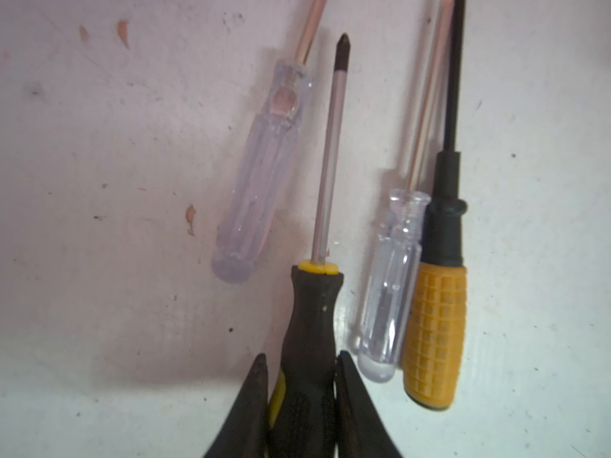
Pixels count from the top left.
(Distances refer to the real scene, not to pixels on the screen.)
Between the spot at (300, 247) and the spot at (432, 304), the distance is 5.6 cm.
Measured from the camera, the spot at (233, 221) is 10.1 cm away.
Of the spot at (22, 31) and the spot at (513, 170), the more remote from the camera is the spot at (513, 170).
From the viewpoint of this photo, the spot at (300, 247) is 10.7 cm away.
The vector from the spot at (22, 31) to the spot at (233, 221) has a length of 9.0 cm.
